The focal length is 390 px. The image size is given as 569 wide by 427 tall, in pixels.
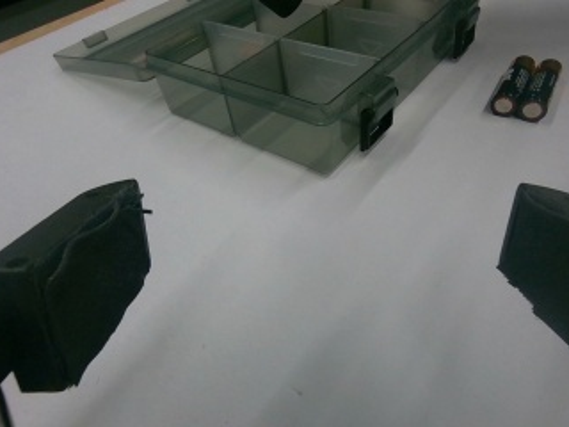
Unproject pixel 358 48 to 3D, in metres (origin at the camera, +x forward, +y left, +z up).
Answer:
(0.244, -0.047, 0.105)

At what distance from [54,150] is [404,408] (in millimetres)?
241

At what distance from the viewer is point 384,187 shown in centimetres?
18.7

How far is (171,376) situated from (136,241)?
0.071 meters

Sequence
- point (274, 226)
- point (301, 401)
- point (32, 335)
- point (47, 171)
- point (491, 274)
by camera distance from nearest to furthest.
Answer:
point (32, 335)
point (301, 401)
point (491, 274)
point (274, 226)
point (47, 171)

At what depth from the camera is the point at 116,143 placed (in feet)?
0.789

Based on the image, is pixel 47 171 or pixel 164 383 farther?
pixel 47 171

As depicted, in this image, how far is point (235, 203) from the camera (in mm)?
192

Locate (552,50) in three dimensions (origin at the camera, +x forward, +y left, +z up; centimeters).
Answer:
(25.9, -18.5, 11.3)

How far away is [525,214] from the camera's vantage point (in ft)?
0.270

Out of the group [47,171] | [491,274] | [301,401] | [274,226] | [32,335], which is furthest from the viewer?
[47,171]

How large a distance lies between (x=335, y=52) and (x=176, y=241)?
0.413 feet

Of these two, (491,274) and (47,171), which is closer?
(491,274)

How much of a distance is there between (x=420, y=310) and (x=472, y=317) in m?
0.018

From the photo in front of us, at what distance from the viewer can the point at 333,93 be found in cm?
21.7

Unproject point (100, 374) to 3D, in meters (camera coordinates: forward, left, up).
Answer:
(0.139, 0.066, -0.058)

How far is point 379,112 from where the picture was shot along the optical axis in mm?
188

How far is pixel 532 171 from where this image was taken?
0.182 metres

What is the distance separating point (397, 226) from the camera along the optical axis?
0.169 m

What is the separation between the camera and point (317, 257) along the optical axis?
6.44 inches

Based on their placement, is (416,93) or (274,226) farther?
(416,93)

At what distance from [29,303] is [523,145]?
0.219m

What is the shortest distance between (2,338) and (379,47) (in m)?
0.235
